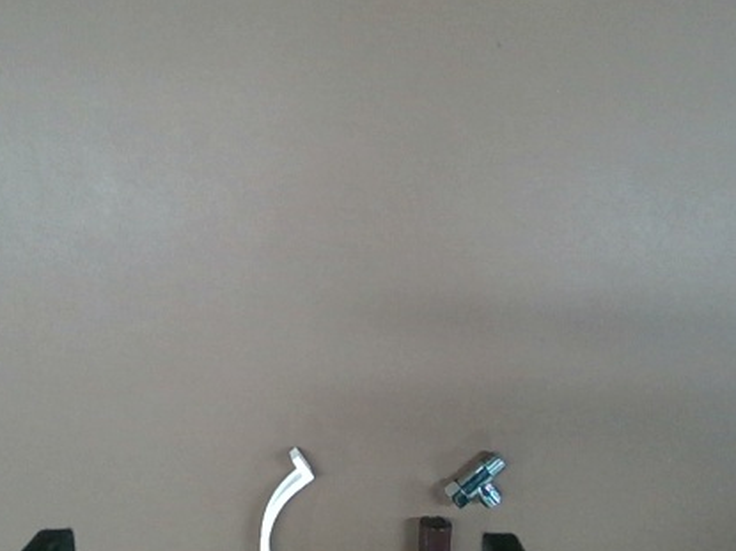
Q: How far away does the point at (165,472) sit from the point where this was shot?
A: 60.0 cm.
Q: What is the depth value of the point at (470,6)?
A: 61.8 cm.
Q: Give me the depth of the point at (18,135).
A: 57.4 cm.
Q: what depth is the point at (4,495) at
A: 58.3 cm.
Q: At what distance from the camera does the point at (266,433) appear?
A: 61.0 cm.
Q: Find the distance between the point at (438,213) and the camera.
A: 62.2 cm.
